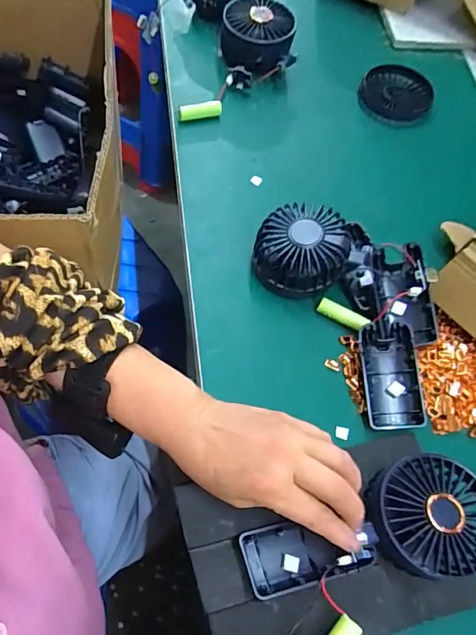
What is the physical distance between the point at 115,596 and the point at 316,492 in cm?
83.8

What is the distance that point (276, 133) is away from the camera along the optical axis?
0.56m

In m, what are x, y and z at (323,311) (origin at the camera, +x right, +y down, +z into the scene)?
(0.075, 0.001, 0.439)

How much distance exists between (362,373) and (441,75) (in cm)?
45.0

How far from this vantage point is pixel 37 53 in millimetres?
590

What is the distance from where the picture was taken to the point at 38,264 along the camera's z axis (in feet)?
1.00

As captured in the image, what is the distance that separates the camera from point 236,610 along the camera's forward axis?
0.27 meters

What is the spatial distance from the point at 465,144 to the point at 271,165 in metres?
0.25

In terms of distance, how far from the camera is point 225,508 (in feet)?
0.98

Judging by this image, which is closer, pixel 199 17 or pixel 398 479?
pixel 398 479

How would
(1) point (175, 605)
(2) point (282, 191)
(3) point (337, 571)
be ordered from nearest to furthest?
(3) point (337, 571) → (2) point (282, 191) → (1) point (175, 605)

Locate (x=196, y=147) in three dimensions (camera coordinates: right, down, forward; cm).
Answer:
(-5.6, -18.0, 52.5)

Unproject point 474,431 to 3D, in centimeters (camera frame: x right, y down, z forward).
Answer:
(20.1, 10.7, 41.0)

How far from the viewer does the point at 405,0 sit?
0.70m

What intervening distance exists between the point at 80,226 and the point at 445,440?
0.36m

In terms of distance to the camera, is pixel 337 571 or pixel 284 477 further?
pixel 337 571

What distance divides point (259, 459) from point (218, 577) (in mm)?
104

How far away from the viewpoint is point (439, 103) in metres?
0.64

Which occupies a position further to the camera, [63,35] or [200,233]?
[63,35]

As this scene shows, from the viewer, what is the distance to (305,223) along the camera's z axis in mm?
433

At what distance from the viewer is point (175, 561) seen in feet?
3.01

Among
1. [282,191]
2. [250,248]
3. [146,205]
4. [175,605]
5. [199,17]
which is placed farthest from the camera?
[146,205]

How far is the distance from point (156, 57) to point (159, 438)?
59.4 centimetres
